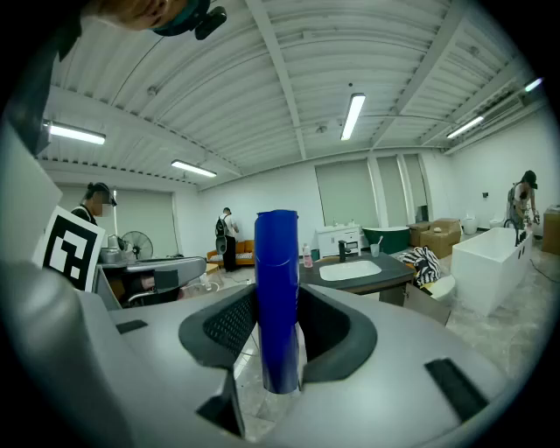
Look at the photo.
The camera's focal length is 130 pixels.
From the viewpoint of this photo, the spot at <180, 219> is three hundred forty-six centimetres away.
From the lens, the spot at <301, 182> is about three hundred thirty-eight centimetres away.
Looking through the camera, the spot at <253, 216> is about three hundred seventy-six centimetres away.
